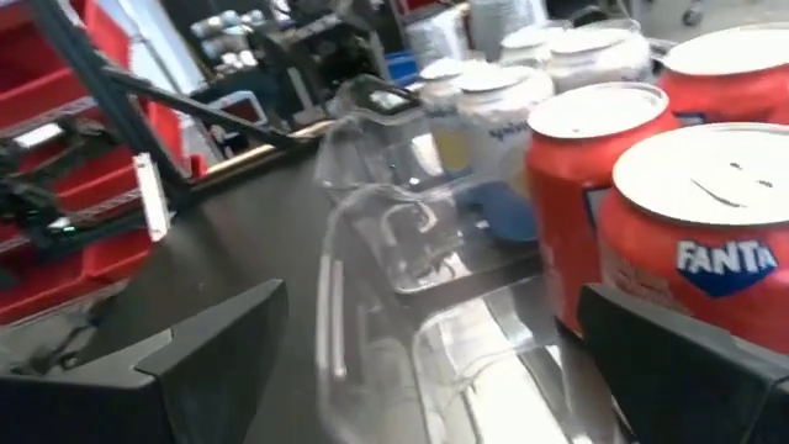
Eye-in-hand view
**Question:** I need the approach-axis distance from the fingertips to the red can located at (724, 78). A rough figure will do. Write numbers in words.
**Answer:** eight centimetres

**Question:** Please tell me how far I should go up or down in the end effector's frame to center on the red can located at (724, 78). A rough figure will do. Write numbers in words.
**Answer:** up five centimetres

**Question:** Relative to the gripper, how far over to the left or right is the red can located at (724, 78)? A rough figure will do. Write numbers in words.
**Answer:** right thirteen centimetres

